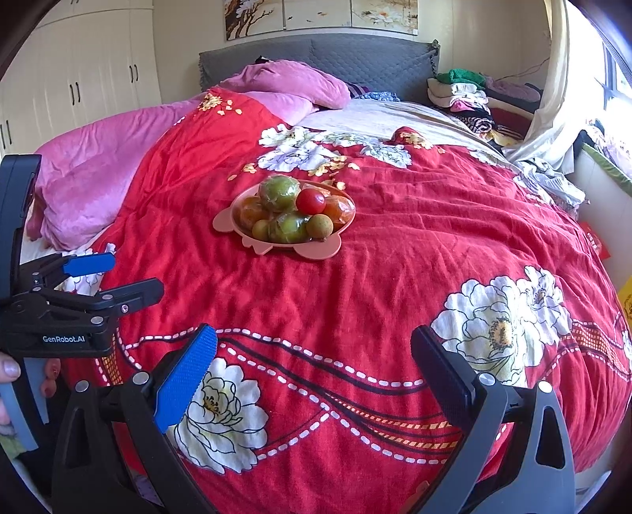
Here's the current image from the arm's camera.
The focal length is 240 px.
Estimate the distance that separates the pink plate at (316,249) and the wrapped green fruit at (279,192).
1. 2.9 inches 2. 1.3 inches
1
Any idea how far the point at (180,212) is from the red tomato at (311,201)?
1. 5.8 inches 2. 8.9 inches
2
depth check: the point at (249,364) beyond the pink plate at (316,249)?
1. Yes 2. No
2
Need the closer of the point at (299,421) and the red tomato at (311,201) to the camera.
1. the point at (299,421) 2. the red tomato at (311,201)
1
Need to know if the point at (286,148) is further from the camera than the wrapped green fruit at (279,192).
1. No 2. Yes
2
